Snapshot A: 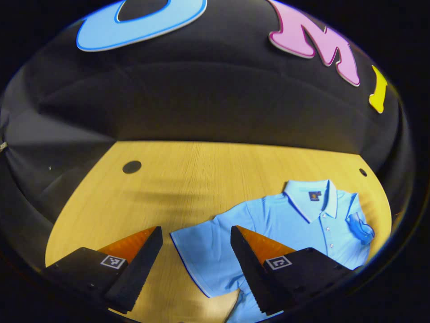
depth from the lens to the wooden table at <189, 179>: 0.31 m
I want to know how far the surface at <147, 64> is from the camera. 0.18 m
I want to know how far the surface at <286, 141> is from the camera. 0.39 m
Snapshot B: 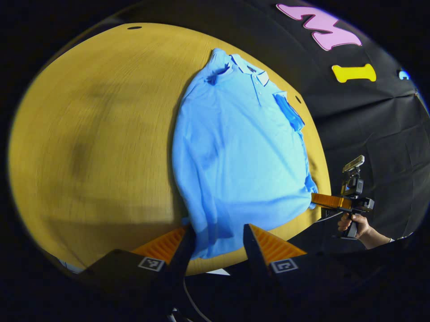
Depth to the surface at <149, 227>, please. 0.12 m
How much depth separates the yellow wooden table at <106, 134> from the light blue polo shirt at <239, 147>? 0.10 m
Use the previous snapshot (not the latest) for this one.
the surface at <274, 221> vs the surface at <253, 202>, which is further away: The surface at <253, 202>
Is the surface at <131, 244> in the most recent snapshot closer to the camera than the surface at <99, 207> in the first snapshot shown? Yes
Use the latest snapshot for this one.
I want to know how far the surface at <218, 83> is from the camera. 0.24 m
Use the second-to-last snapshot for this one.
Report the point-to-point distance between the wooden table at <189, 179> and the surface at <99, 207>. 0.22 m
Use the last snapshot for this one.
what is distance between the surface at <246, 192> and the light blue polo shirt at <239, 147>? 0.08 m
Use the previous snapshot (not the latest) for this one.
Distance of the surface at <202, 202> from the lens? 0.27 m
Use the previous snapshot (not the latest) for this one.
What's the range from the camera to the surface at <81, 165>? 0.34 m
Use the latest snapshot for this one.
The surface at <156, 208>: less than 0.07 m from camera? No
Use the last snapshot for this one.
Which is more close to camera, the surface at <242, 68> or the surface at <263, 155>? The surface at <263, 155>
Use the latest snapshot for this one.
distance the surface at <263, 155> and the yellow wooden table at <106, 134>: 0.24 m
